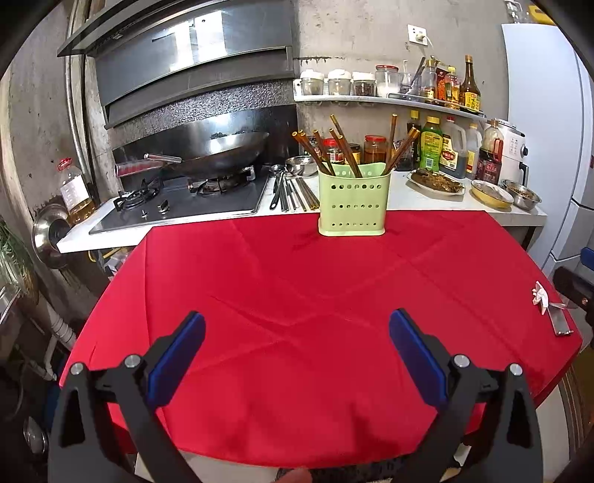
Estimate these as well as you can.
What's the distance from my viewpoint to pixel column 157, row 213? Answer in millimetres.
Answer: about 635 millimetres
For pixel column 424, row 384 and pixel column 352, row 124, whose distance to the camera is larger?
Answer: pixel column 352, row 124
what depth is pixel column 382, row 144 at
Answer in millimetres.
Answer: about 762 millimetres
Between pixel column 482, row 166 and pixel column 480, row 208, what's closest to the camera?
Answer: pixel column 480, row 208
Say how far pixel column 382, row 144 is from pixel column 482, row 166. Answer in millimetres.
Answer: about 436 millimetres
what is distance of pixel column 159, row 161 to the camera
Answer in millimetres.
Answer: about 481 millimetres
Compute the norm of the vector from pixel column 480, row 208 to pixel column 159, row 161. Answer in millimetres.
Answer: about 940 millimetres
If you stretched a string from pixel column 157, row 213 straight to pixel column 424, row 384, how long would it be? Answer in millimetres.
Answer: about 773 millimetres
